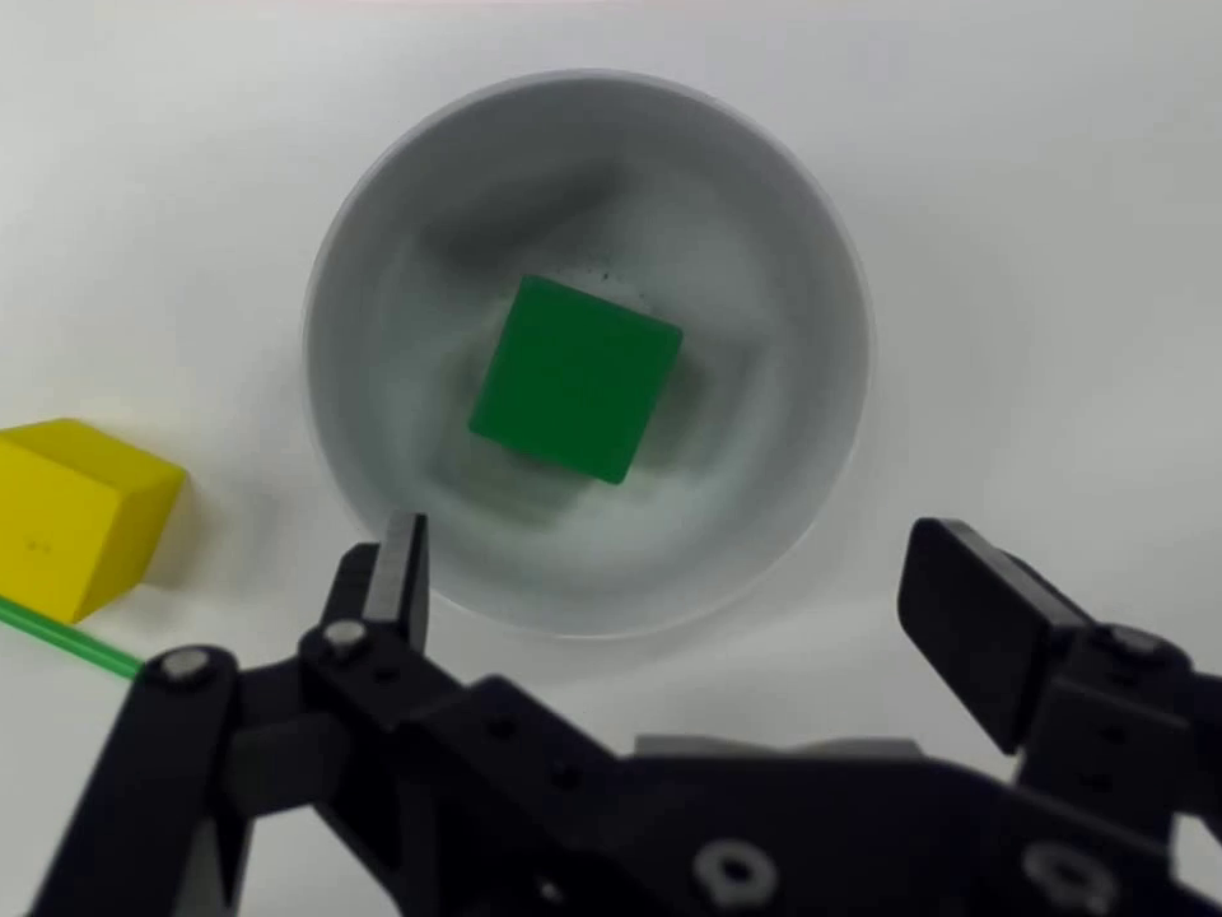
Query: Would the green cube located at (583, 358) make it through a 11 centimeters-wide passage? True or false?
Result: True
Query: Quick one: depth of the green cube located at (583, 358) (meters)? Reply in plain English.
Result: The estimated depth of the green cube located at (583, 358) from the camera is 0.269 meters.
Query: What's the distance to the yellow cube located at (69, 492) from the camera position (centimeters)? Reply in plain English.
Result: Relative to the camera, the yellow cube located at (69, 492) sits at a depth of 29.1 centimeters.
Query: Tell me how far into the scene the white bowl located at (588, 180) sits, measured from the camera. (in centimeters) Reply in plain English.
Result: From the lens, the white bowl located at (588, 180) is about 27.2 centimeters away.
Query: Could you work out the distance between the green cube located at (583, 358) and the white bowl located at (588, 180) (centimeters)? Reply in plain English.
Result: The segment joining the green cube located at (583, 358) and the white bowl located at (588, 180) has a length of 5.3 centimeters.
